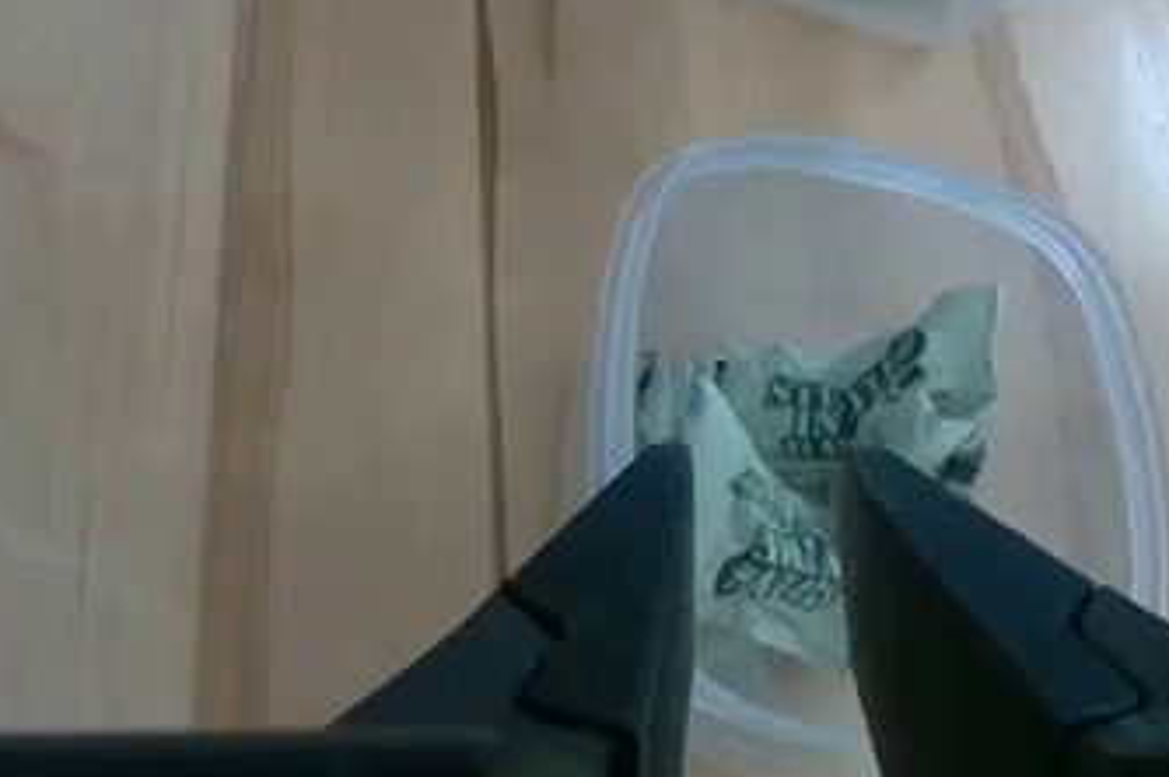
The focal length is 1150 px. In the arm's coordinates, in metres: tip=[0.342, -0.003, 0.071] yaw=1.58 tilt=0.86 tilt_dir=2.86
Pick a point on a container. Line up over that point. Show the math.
Container: pixel (764, 267)
Spot straight below the gripper: (586, 647)
Gap right in the picture ≈ 0.031 m
Gap up in the picture ≈ 0.070 m
Picture right, in the arm's axes = (cos(yaw), sin(yaw)) = (cos(1.58), sin(1.58)) = (-0.009, 1.000)
Picture up, in the arm's axes = (-sin(yaw), cos(yaw)) = (-1.000, -0.009)
Move = gap right * picture right + gap up * picture up = 0.031 * (-0.009, 1.000) + 0.070 * (-1.000, -0.009) = (-0.070, 0.030) m
Goal = tip + move = (0.342, -0.003) + (-0.070, 0.030) = (0.272, 0.027) m
Distance to move = sqrt((-0.070)^2 + 0.030^2) = 0.076 m
Lined up before the move (within 0.02 m)? 0.076 >= 0.02, so no
